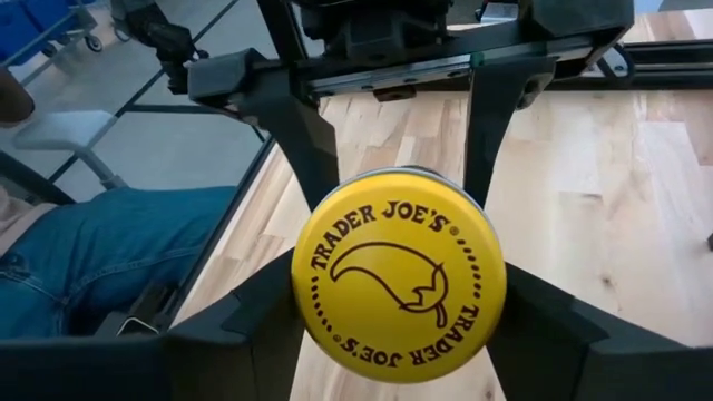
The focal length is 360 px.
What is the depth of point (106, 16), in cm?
311.0
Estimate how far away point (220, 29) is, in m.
2.845
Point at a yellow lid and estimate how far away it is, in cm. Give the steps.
Position in the image: (399, 265)
Edges: (363, 176), (435, 376)
Size in pixels = √((435 − 363)² + (376 − 176)²) = 213 px
Physical size ≈ 4.8 cm
Distance = focal length × physical size / size in pixels = 360 × 4.8 / 213 = 8.1 cm
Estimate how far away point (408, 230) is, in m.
0.076
